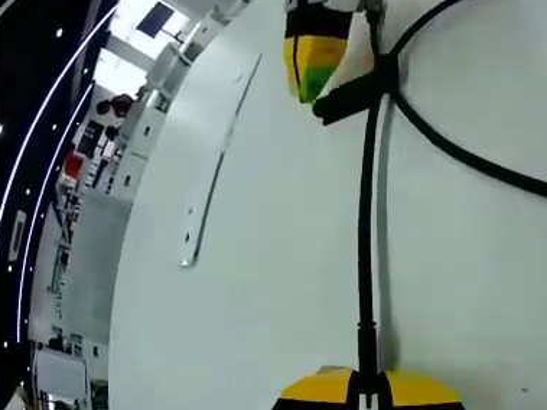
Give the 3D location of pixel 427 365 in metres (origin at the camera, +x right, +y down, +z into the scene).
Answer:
(0.058, 0.065, 0.098)

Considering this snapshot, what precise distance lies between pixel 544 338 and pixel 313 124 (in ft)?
0.650

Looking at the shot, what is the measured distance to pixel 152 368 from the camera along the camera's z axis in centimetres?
35.3

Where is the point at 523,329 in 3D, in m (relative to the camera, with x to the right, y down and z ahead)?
(0.084, 0.045, 0.073)

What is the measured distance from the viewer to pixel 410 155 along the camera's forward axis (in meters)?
0.141

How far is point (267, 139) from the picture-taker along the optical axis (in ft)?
0.884

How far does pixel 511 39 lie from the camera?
0.362 ft

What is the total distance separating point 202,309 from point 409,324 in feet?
0.662

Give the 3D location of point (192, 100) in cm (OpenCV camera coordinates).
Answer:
(-19.8, -23.6, 66.1)

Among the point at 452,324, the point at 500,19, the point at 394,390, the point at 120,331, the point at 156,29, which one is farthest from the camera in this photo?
the point at 156,29

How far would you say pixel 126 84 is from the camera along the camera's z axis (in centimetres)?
545.4

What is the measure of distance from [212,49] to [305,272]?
82.4cm

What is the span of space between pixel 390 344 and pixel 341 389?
4.9 centimetres

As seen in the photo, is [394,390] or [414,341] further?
[414,341]

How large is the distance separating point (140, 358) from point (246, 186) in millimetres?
347

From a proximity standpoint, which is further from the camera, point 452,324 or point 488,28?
point 488,28

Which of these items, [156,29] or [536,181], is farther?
[156,29]

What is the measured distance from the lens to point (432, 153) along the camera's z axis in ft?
0.430

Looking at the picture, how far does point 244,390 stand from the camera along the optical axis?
18.4 centimetres

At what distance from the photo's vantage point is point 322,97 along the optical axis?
0.673ft

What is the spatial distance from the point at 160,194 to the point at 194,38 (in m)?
2.576

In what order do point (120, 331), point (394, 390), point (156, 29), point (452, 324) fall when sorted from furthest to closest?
point (156, 29), point (120, 331), point (452, 324), point (394, 390)

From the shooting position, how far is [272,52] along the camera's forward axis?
37.0 centimetres
